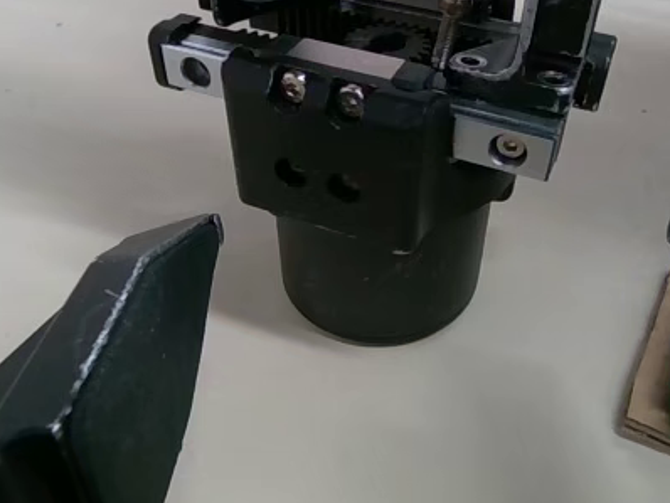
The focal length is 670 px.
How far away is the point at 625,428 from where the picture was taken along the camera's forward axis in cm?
12.8

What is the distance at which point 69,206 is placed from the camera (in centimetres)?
17.8

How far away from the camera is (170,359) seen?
0.083 meters

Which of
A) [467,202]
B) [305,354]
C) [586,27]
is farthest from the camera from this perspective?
[305,354]

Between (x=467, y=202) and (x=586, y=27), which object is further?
(x=467, y=202)

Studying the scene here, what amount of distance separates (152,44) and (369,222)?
5.1 cm

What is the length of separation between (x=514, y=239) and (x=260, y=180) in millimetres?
79

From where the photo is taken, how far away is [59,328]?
0.070 m

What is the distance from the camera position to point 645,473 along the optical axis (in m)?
0.122

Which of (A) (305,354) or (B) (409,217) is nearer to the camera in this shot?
(B) (409,217)

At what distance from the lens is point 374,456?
0.127m

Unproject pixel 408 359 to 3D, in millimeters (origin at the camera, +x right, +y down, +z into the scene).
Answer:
(16, 22, 142)

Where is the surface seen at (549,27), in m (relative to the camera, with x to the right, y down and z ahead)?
(0.032, -0.033, 0.093)

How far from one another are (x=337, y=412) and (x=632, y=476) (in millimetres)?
57

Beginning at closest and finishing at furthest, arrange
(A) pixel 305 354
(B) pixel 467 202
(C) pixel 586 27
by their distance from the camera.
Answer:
(C) pixel 586 27 → (B) pixel 467 202 → (A) pixel 305 354

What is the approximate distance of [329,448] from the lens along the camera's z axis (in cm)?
12.8

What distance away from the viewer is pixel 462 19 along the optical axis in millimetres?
115

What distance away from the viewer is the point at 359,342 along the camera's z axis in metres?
0.146

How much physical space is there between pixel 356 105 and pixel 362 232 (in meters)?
0.023

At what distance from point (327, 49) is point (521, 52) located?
0.031 metres

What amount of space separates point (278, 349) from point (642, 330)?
0.081 m

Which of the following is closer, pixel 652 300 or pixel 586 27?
pixel 586 27

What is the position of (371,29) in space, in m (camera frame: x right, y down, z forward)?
(0.007, -0.043, 0.125)
